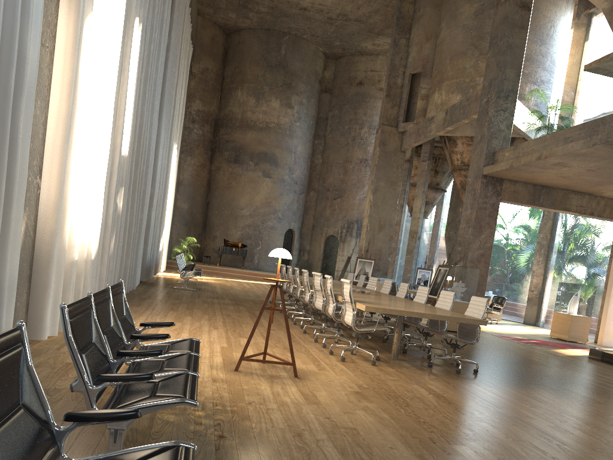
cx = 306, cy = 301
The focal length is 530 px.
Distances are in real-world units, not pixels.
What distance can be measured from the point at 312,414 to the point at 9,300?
98.7 inches

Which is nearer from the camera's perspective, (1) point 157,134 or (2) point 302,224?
(1) point 157,134

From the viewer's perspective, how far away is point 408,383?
5872mm

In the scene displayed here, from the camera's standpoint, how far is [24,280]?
4.83 m

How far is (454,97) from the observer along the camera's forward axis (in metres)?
16.5

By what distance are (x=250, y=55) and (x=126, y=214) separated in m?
18.7

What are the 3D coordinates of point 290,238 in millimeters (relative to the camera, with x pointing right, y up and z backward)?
(-835, 3167, -26675)

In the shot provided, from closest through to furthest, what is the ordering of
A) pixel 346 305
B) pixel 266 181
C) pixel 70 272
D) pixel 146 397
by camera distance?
pixel 146 397 → pixel 70 272 → pixel 346 305 → pixel 266 181

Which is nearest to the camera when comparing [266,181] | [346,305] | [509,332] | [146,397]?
[146,397]

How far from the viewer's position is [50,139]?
4.92 metres

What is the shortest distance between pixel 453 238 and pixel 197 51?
47.8 feet

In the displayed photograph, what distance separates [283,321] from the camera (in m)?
9.79

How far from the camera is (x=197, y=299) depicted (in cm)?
1172

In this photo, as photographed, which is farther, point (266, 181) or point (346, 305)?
point (266, 181)

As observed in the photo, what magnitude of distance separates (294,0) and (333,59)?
5979 millimetres

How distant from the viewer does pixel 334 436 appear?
3716mm

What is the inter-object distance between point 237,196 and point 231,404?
22.0 m

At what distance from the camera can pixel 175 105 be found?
15734 millimetres

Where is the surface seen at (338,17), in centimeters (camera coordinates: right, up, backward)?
(136, 1207, -2237)

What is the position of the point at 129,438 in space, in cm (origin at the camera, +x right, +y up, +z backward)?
(-107, -82, -316)

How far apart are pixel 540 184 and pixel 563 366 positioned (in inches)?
234

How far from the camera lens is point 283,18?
23253mm
